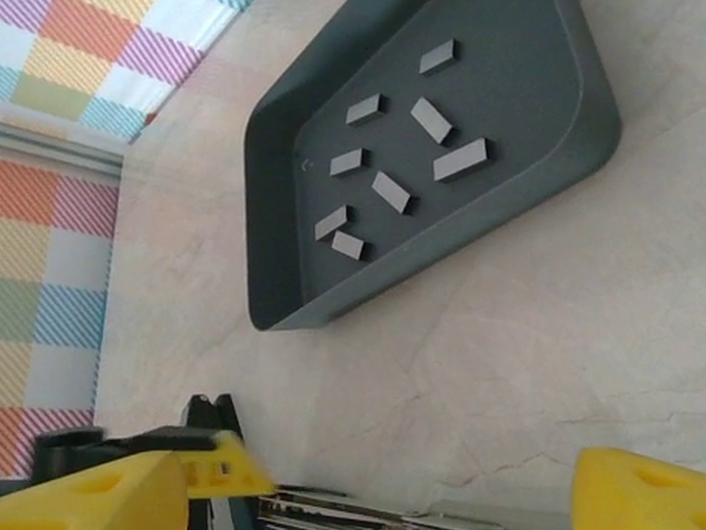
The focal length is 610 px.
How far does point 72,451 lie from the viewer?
25.9 cm

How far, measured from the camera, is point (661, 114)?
9.81 inches

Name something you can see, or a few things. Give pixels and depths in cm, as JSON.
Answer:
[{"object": "dark tray", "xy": [515, 16], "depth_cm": 32.2}]

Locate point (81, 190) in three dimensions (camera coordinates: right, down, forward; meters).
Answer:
(-0.424, -0.116, 0.962)

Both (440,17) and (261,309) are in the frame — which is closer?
(440,17)

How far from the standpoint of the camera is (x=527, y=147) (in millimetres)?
300

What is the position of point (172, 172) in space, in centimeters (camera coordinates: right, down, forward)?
(-21.7, -11.2, 73.9)

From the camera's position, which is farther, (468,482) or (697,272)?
(468,482)

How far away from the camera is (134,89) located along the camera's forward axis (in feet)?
2.635

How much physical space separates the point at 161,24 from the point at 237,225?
285 millimetres

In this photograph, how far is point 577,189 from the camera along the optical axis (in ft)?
0.907

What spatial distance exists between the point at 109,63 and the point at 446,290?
0.607 m

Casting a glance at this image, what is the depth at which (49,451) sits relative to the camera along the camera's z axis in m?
0.255

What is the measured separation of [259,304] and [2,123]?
0.678 meters

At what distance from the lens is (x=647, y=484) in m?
0.076

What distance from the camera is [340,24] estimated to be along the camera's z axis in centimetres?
40.2

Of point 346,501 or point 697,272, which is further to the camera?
point 346,501

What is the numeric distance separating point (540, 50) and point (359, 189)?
149 millimetres
